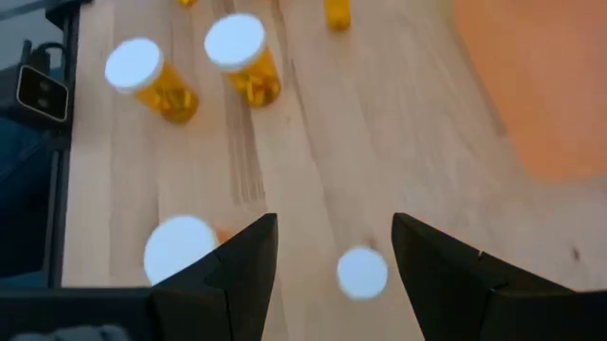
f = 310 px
Q1. If the goal is clearance from the large-capped bottle seen at (x=180, y=248), is the correct sideways move for the gripper right or left?
A1. right

Q2. Taking the small-capped bottle seen at (x=361, y=273) as reference, does the large-capped bottle seen at (x=180, y=248) lie to the right or left of it in the picture?
A2. left

Q3. Down or up — which way should the gripper shift in the frame to retreat from the large-capped bottle seen at (x=180, y=248)?
A3. up

